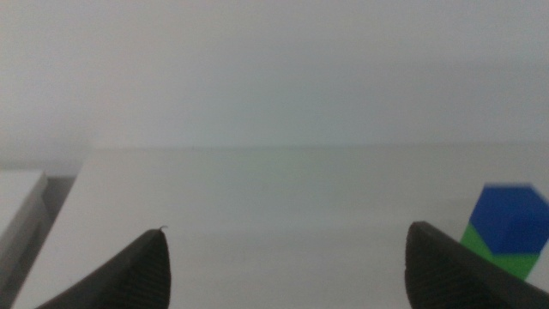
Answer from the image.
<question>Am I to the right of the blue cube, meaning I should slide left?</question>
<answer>No.</answer>
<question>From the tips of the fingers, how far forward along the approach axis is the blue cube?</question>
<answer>21.4 centimeters.</answer>
